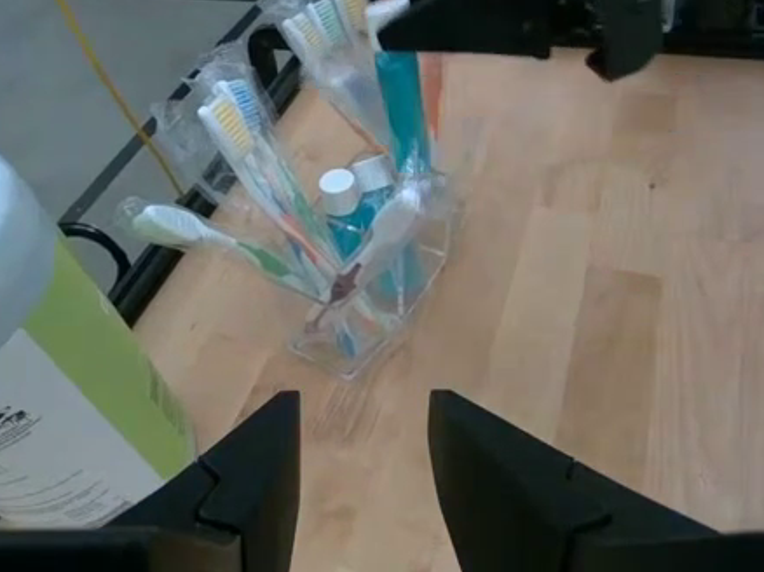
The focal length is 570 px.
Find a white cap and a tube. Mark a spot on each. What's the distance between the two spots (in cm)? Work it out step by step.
White cap: at (342, 189), depth ≈ 33.9 cm
Tube: at (405, 107), depth ≈ 31.4 cm
Offset in the image plane ≈ 5.3 cm
Depth offset = 33.9 − 31.4 = 2.5 cm
Straight-line distance = √(offset in the image plane² + depth offset²) = √(5.3² + 2.5²) = 5.9 cm
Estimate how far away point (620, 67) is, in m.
0.215
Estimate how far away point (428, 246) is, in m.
0.425
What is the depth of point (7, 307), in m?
0.188
